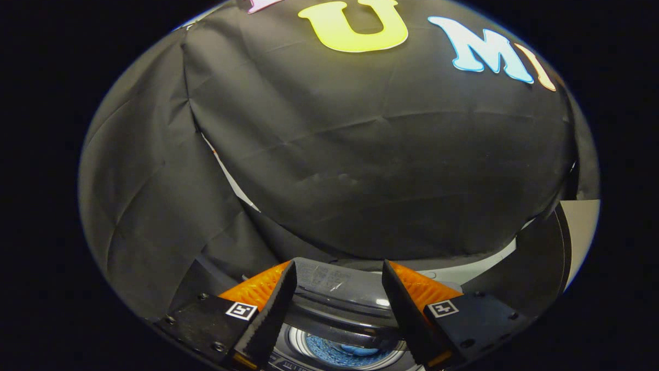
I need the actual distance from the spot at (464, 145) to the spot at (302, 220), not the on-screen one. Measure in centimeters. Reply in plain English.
Straight-line distance, the spot at (464, 145) to the spot at (302, 220): 73.5 cm.

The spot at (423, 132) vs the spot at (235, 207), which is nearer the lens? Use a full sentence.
Of the spot at (423, 132) and the spot at (235, 207), the lower depth value goes to the spot at (423, 132).

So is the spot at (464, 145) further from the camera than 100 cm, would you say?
no

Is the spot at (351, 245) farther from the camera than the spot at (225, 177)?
yes

